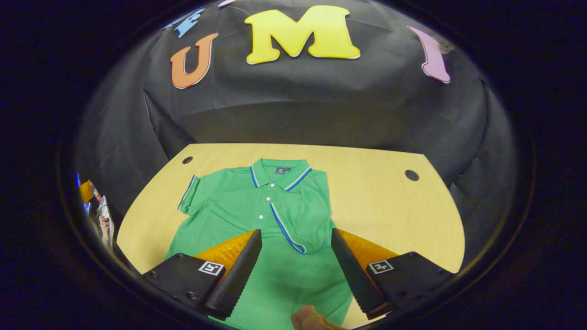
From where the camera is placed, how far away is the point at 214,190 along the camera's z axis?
37.2 centimetres

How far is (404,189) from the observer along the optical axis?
1.086ft

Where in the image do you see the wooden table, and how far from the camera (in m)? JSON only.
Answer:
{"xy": [381, 192], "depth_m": 0.333}

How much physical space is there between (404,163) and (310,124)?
0.38 metres

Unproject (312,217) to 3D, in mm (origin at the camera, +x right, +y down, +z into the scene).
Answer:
(37, 113, 290)

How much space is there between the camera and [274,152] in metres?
0.52

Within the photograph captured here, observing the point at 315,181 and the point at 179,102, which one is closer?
the point at 315,181

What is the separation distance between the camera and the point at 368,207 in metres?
0.30

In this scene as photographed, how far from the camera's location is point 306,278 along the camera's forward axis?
183 millimetres

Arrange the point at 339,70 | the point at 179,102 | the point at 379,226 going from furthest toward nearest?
the point at 179,102 > the point at 339,70 > the point at 379,226

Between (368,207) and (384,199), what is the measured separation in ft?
0.19

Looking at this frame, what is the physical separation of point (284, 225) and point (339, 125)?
390 mm

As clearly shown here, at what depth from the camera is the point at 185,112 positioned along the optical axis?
49.2 cm

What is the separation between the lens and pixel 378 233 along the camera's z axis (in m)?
0.24

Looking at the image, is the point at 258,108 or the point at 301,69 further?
the point at 258,108

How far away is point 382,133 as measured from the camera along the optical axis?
44.5cm

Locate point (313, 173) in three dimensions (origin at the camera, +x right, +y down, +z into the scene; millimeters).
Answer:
(54, 16, 415)

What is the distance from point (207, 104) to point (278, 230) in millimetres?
573

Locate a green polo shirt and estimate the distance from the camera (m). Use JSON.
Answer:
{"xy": [257, 206], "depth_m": 0.325}
